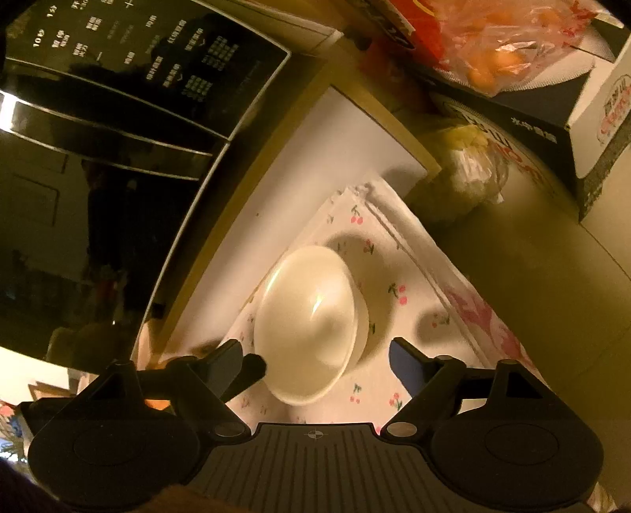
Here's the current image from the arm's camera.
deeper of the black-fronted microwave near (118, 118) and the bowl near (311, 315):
The bowl
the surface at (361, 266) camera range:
22.5 cm
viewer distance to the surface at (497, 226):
43.1 cm
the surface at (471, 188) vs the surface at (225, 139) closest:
The surface at (225, 139)
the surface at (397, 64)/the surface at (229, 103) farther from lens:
The surface at (397, 64)
